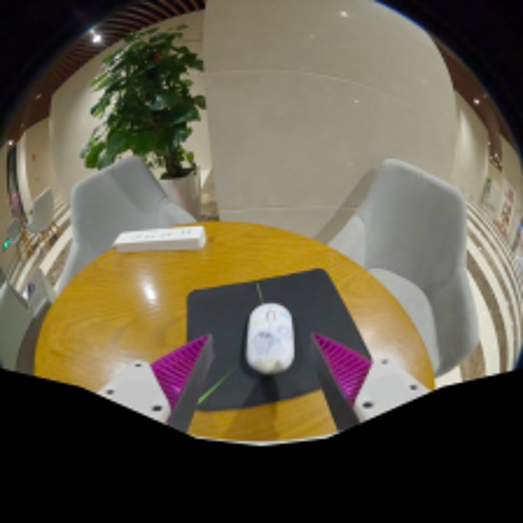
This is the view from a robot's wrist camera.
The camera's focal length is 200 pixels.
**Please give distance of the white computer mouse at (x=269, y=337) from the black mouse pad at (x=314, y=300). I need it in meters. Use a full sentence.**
The segment joining the white computer mouse at (x=269, y=337) and the black mouse pad at (x=314, y=300) has a length of 0.106 metres.

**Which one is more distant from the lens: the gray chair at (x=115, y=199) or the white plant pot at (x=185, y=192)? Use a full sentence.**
Between the gray chair at (x=115, y=199) and the white plant pot at (x=185, y=192), the more distant from the lens is the white plant pot.

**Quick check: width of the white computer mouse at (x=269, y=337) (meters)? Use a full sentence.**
A grasp on the white computer mouse at (x=269, y=337) requires a jaw opening of about 0.052 metres.

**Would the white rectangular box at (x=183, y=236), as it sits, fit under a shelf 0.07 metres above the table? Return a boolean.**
True

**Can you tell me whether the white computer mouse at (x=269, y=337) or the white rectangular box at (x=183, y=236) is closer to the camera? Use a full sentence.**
Between the white computer mouse at (x=269, y=337) and the white rectangular box at (x=183, y=236), the lens is nearest to the white computer mouse.

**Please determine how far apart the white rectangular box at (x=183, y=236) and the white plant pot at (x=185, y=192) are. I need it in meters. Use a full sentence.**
Taking depth into account, the white rectangular box at (x=183, y=236) and the white plant pot at (x=185, y=192) are 1.336 metres apart.

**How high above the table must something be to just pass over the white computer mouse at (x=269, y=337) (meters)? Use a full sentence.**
The top of the white computer mouse at (x=269, y=337) is 0.030 metres above the table.

